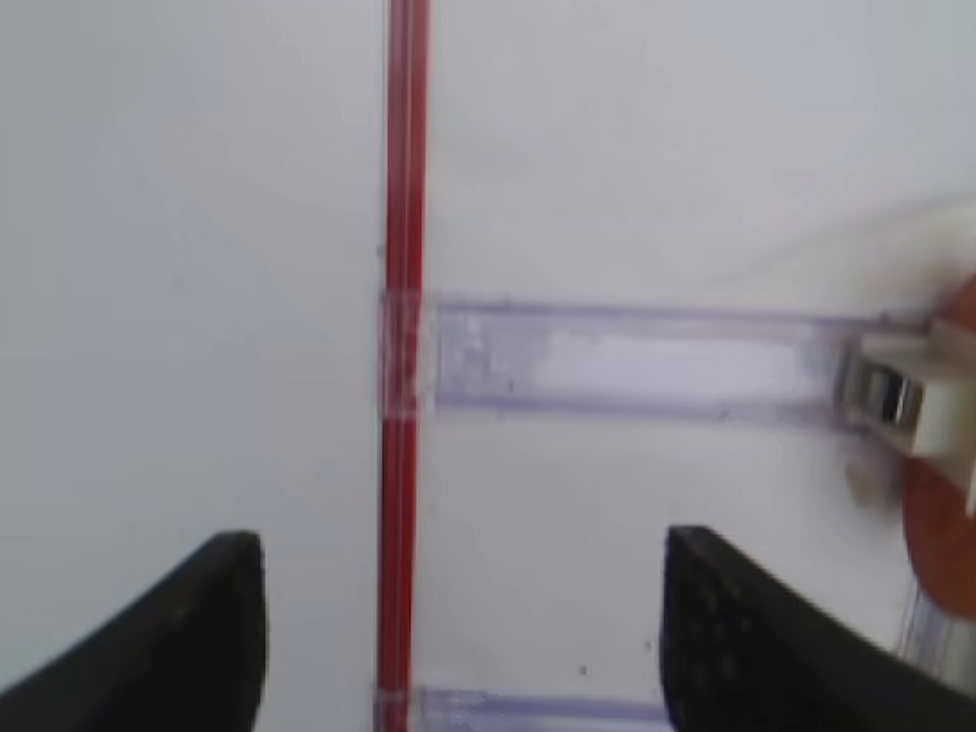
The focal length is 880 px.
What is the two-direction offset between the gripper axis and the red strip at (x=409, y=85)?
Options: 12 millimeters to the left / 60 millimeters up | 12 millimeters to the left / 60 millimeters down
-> 12 millimeters to the left / 60 millimeters up
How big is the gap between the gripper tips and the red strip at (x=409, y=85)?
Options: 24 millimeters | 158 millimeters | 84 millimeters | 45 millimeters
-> 158 millimeters
